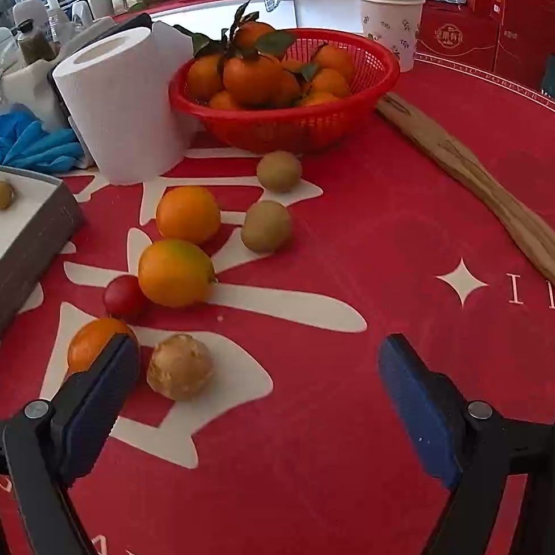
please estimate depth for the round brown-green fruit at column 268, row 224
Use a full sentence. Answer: The distance between the lens and the round brown-green fruit at column 268, row 224 is 17.4 cm.
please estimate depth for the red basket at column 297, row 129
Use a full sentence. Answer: The distance between the lens and the red basket at column 297, row 129 is 20.3 cm.
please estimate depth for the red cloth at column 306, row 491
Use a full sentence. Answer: The distance between the lens and the red cloth at column 306, row 491 is 11.1 cm.
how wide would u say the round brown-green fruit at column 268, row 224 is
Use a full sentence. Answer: The real width of the round brown-green fruit at column 268, row 224 is roughly 2.4 cm.
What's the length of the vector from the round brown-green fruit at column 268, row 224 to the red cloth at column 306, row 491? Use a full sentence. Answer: The straight-line distance between the round brown-green fruit at column 268, row 224 and the red cloth at column 306, row 491 is 12.4 cm.
